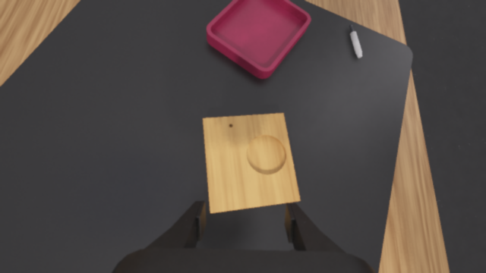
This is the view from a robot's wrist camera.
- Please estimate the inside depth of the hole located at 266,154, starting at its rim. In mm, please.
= 5
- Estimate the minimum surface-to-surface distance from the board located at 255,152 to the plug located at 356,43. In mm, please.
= 147
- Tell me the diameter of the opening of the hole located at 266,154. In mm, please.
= 41
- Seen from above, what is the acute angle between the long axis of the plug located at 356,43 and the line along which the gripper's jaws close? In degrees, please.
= 83
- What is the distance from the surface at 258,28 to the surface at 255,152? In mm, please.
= 166
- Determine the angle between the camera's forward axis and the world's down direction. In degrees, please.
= 19
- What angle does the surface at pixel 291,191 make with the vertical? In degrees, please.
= 90
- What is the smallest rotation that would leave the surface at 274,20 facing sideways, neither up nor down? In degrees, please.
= 90
